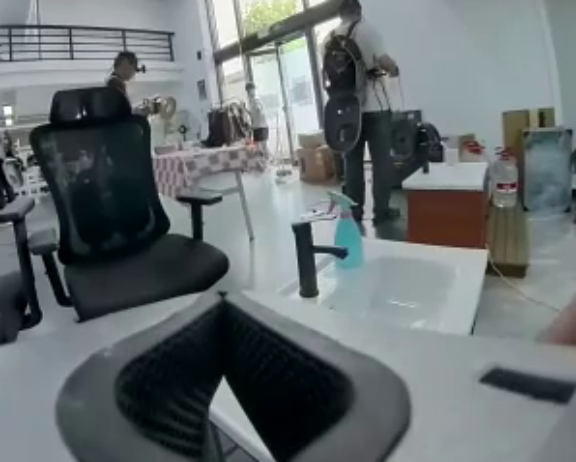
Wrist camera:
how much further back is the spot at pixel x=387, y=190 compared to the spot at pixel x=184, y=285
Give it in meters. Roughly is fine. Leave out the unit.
1.8
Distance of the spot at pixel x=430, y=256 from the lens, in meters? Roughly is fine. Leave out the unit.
0.9
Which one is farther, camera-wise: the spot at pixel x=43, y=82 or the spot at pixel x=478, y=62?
spot at pixel x=43, y=82
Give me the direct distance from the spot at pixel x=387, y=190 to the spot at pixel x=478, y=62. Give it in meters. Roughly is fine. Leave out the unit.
2.3
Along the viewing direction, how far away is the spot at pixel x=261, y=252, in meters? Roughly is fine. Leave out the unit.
2.4
